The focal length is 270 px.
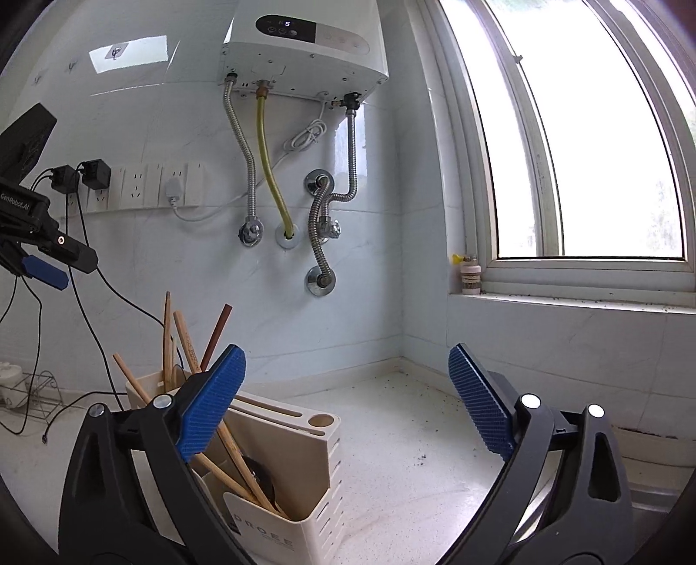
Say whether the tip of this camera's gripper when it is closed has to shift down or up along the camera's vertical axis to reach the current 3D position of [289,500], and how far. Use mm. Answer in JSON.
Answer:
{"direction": "down", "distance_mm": 155}

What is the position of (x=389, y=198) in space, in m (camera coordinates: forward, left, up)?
(0.636, -0.107, 0.188)

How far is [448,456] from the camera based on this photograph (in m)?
0.30

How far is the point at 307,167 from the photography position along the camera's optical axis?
53.8 cm

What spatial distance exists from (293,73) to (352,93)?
0.481ft

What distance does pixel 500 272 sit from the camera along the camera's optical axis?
483 millimetres

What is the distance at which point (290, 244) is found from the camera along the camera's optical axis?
529 mm

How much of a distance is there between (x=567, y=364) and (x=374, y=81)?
638mm

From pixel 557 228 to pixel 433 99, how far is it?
40.9cm

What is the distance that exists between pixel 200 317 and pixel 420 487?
46.4 cm

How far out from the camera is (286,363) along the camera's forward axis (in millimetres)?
533

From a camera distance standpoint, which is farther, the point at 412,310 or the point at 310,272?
the point at 412,310

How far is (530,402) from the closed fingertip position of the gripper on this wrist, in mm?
88

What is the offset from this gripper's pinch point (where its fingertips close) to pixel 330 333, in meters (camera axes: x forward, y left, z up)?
(0.448, 0.035, -0.093)

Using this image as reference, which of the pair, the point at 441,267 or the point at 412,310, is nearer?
the point at 441,267

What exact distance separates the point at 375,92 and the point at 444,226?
0.43m

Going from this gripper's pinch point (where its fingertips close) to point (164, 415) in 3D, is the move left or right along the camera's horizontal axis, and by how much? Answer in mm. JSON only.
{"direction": "left", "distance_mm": 56}

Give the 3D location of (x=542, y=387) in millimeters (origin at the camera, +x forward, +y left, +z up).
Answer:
(326, -327, -188)

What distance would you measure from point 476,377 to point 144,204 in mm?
547

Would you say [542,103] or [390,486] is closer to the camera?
[390,486]

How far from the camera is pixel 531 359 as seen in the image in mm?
352

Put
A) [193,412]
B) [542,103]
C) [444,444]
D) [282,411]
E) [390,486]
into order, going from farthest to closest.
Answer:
[542,103] > [444,444] > [390,486] > [282,411] > [193,412]

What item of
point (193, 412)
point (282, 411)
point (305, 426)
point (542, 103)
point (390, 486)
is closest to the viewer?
point (193, 412)

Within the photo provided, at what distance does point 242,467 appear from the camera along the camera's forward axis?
0.475 feet

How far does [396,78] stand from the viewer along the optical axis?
2.001 ft

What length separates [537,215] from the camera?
42.8cm

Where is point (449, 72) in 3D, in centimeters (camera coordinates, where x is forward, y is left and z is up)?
(51.7, -27.4, 53.3)
